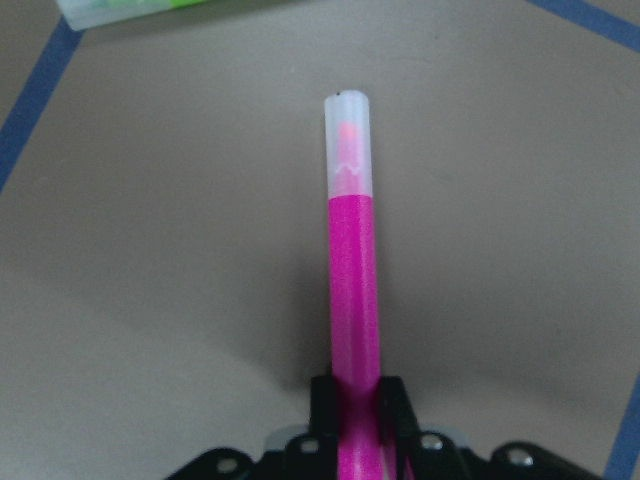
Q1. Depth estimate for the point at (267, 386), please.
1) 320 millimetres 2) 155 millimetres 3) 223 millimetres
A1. 2

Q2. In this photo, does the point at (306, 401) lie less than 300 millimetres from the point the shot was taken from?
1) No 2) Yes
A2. 2

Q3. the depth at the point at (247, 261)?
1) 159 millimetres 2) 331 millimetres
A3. 1

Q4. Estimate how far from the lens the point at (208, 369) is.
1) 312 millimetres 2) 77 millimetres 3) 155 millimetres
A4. 3

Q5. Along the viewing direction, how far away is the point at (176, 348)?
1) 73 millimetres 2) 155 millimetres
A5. 2

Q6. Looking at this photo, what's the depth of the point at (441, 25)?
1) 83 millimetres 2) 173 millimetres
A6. 2

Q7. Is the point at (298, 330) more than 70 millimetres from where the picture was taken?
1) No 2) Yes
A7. 2

